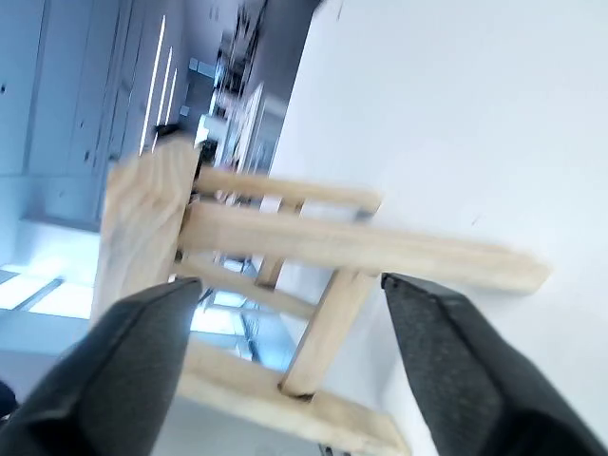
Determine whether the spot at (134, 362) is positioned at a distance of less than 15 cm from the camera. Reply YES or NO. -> YES
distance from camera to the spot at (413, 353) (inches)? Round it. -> 3 in
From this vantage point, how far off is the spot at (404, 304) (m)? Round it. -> 0.09 m
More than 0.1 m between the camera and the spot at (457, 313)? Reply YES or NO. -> NO
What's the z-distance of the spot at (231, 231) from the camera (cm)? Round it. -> 14 cm
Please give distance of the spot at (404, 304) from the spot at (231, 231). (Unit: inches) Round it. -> 3 in
